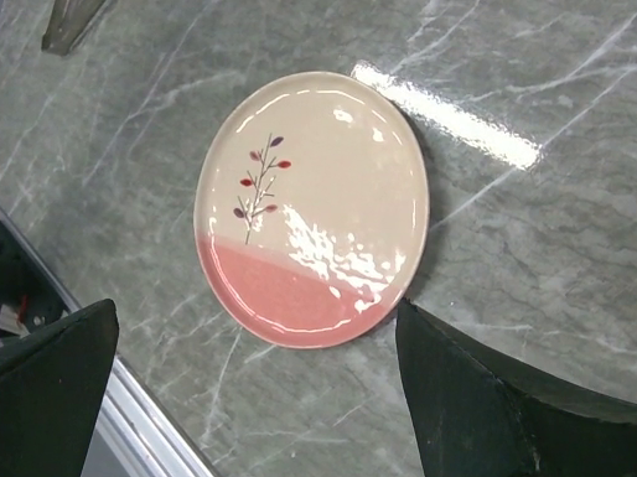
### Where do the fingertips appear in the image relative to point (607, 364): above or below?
above

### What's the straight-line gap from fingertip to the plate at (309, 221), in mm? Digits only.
231

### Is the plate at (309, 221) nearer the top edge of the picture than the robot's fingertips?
yes

